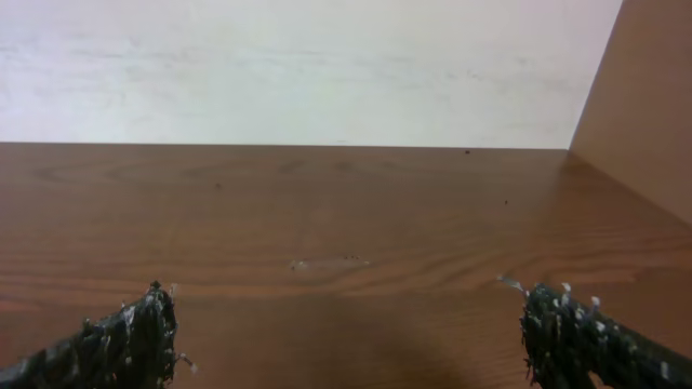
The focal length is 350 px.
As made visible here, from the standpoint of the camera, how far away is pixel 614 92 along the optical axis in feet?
1.91

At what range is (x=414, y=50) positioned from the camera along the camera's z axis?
1.819ft

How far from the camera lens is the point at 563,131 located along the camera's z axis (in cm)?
66.0

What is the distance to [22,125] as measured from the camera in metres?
0.54

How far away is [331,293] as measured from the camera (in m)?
0.33

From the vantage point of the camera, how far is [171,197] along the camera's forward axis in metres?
0.45

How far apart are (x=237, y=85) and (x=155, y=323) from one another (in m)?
0.52

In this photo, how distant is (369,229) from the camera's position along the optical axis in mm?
416

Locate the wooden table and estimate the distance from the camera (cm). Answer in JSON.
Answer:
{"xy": [323, 216], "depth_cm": 43.4}

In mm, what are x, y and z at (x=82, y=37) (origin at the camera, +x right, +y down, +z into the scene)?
(-367, -220, 490)

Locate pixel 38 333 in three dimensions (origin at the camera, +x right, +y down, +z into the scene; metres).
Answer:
(-0.237, 0.109, 0.271)

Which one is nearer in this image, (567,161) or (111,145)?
(111,145)

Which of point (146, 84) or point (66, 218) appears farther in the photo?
point (146, 84)

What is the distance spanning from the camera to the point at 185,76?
0.53 meters

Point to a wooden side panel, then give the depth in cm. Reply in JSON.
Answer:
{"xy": [649, 97], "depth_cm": 53.1}

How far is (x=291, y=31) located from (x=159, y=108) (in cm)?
24.0

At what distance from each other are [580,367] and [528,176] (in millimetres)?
571

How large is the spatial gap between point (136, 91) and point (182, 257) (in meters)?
0.32

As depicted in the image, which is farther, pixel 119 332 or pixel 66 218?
pixel 66 218
